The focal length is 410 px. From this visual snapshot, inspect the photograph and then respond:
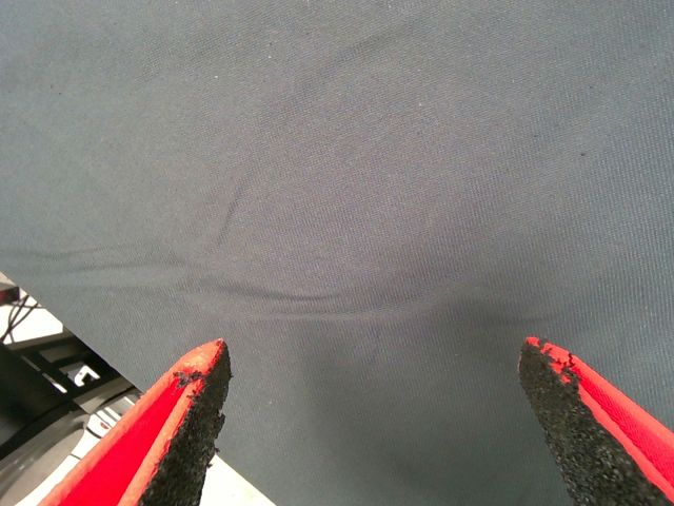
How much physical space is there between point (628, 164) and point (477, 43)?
65 millimetres

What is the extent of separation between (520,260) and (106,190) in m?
0.17

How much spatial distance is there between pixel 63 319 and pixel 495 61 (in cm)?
20.9

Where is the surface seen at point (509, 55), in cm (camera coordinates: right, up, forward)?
(5.7, 6.9, 13.5)

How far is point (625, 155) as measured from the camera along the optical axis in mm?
135

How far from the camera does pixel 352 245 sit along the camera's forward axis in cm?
15.6

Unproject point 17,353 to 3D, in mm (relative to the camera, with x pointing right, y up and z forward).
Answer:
(-406, -117, 503)

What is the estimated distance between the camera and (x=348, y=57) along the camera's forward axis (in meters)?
0.14

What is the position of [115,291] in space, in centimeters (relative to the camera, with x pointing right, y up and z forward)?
(-9.9, -1.4, 17.7)

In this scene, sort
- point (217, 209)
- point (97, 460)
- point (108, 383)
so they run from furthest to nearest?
point (108, 383) → point (217, 209) → point (97, 460)

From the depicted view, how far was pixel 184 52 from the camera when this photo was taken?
15.3 cm

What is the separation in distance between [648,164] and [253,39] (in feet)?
0.47

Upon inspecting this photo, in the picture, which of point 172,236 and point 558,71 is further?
point 172,236

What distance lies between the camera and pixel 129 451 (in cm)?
6.3

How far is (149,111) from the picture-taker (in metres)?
0.16

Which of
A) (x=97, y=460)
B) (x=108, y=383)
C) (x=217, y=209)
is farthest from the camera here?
(x=108, y=383)

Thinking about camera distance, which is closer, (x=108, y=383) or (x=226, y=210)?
(x=226, y=210)

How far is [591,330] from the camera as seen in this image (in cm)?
14.6

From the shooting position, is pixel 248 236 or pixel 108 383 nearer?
pixel 248 236

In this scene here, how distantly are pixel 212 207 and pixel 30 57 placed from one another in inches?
3.87

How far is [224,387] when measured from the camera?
0.301 feet

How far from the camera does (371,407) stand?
0.544 feet
